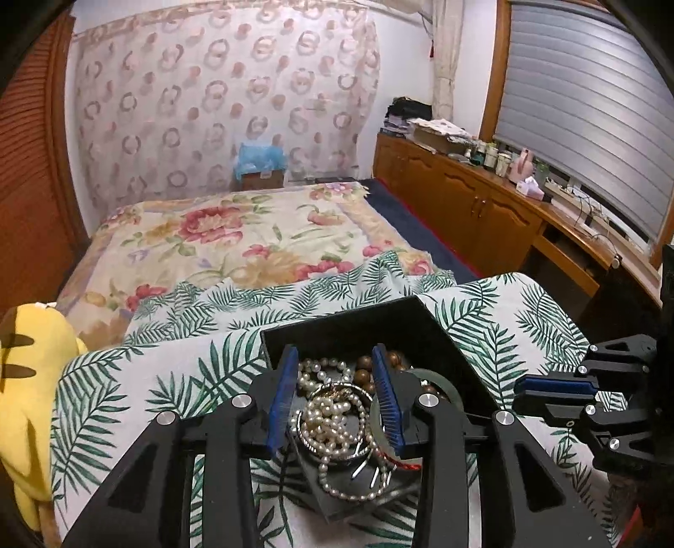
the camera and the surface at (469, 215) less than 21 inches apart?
No.

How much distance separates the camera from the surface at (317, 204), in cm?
111.4 centimeters.

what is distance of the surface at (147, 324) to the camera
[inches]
19.4 inches.

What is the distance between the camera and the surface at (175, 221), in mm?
898 millimeters.

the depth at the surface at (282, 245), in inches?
33.2 inches.

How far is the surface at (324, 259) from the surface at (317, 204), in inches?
16.9 inches.

